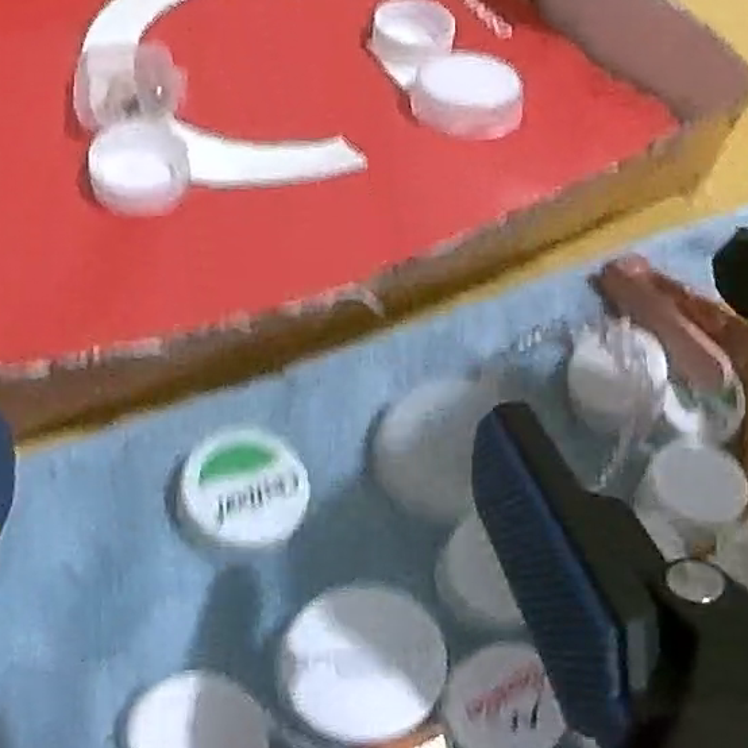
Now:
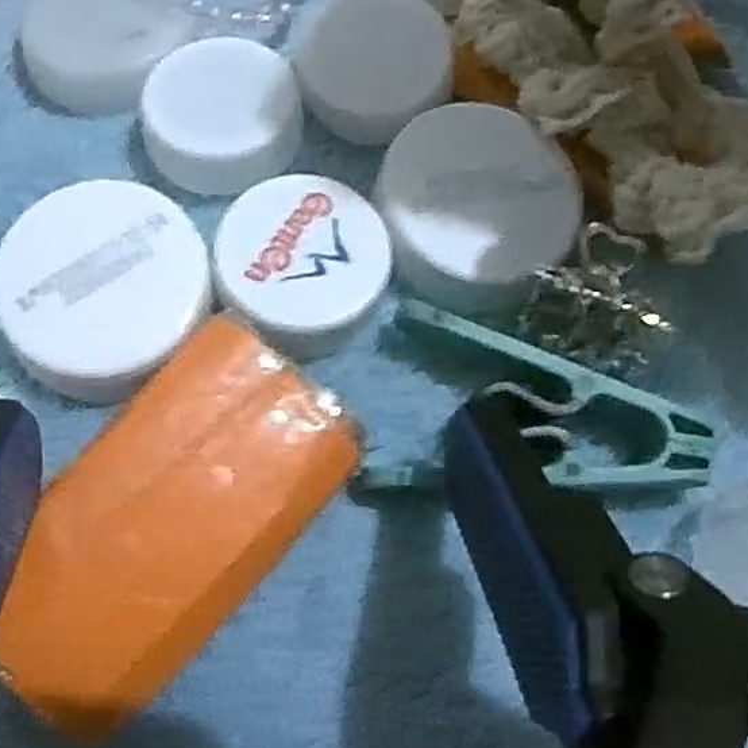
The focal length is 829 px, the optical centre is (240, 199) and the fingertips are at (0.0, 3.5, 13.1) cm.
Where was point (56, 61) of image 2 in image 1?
[401, 468]
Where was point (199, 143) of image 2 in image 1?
[477, 597]
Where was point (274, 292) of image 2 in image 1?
[477, 729]
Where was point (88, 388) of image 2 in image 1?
[323, 740]
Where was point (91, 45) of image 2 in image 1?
[433, 467]
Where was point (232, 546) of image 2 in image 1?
out of view
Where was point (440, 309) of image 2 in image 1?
out of view
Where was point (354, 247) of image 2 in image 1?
[541, 719]
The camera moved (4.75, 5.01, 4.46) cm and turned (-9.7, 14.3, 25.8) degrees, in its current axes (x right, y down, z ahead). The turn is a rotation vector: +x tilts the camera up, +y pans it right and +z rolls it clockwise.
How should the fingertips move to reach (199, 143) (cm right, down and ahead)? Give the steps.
Same point in image 1: (477, 597)
Lens distortion: too large to triangulate
Depth ~ 15.4 cm
Right of the camera = (x - centre x) * depth / focal length = (199 - 240) * 15.4 / 829 = -0.8 cm
Down from the camera = (y - centre y) * depth / focal length = (143 - 199) * 15.4 / 829 = -1.0 cm
Offset = (right, down, depth) - fingertips = (-0.8, -1.0, 15.4) - (0.0, 3.5, 13.1) = (-0.8, -4.5, 2.3) cm
Would closing now pinch that exact spot? no
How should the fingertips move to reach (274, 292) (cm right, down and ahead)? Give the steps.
Same point in image 1: (477, 729)
Lens distortion: too large to triangulate
Depth ~ 13.9 cm
Right of the camera = (x - centre x) * depth / focal length = (274 - 240) * 13.9 / 829 = 0.6 cm
Down from the camera = (y - centre y) * depth / focal length = (292 - 199) * 13.9 / 829 = 1.6 cm
Offset = (right, down, depth) - fingertips = (0.6, 1.6, 13.9) - (0.0, 3.5, 13.1) = (0.6, -1.9, 0.8) cm
Would closing now pinch that exact spot? maybe
